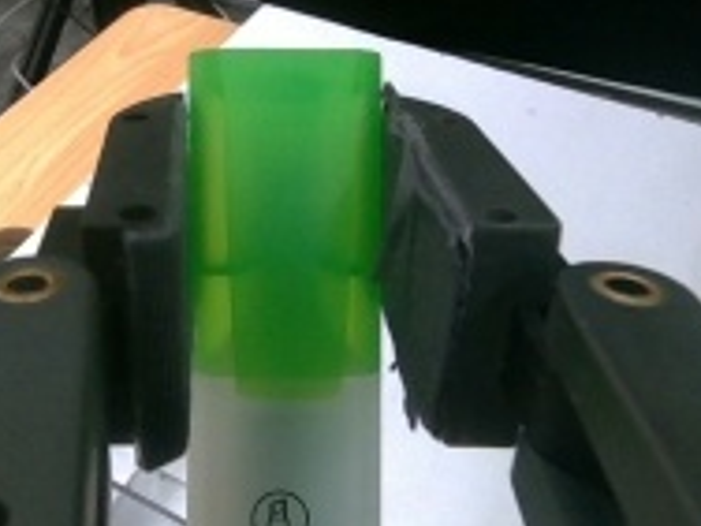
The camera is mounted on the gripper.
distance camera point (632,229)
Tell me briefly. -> Its depth is about 412 millimeters.
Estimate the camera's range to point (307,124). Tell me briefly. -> Around 90 millimeters.
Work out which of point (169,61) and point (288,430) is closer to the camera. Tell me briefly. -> Point (288,430), it seems.
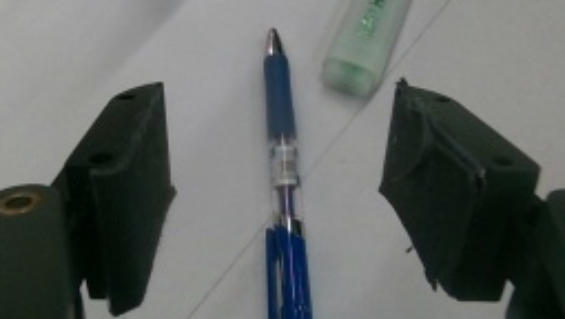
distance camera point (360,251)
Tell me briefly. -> Its depth is about 187 millimeters.
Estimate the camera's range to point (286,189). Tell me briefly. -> Around 188 millimeters.
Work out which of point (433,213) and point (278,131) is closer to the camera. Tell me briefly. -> Point (433,213), it seems.
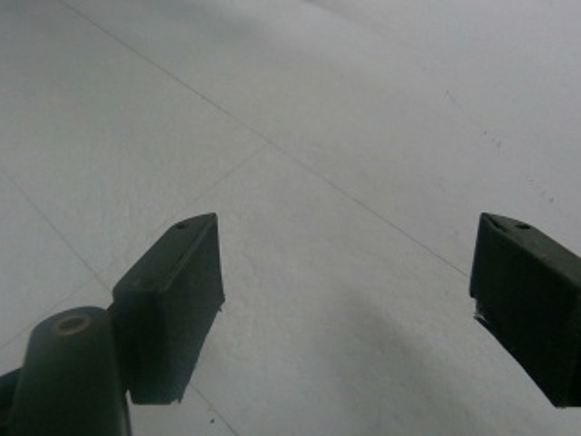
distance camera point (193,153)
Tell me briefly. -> Its depth is about 186 millimeters.
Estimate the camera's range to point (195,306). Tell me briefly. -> Around 86 millimeters.
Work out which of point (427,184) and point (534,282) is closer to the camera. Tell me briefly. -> Point (534,282), it seems.
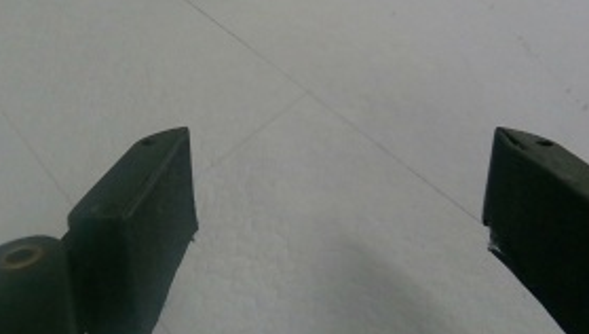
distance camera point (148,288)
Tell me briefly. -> Its depth is about 76 millimeters.
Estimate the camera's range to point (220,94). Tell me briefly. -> Around 183 millimeters.
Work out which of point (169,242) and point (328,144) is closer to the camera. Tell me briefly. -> Point (169,242), it seems.
